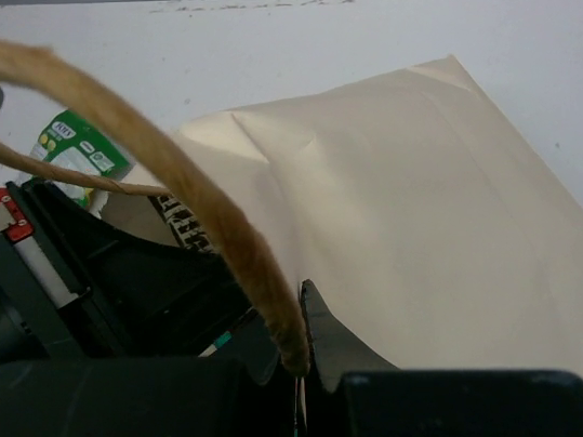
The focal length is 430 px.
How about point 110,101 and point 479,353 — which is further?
point 479,353

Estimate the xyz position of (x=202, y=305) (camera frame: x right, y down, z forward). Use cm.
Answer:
(-4.0, 3.9, 19.2)

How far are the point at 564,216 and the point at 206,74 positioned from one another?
1.424ft

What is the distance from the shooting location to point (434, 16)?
49.3 cm

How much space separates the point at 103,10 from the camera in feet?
2.080

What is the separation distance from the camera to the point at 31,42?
64.9 centimetres

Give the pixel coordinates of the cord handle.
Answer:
(163, 163)

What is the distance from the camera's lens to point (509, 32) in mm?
463

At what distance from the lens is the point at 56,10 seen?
25.96 inches

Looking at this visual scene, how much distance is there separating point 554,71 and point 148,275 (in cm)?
45.6

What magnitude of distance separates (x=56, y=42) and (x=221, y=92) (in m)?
0.297

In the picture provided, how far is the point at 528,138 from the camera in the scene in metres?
0.421

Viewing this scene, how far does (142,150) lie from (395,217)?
1.046ft

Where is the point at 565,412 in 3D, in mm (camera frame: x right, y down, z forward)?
(21, 15, 31)

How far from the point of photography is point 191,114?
20.98 inches

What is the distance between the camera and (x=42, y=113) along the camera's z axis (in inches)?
23.50

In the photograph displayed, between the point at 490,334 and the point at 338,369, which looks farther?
the point at 490,334

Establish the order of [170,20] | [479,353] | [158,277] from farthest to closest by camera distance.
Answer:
[170,20], [479,353], [158,277]
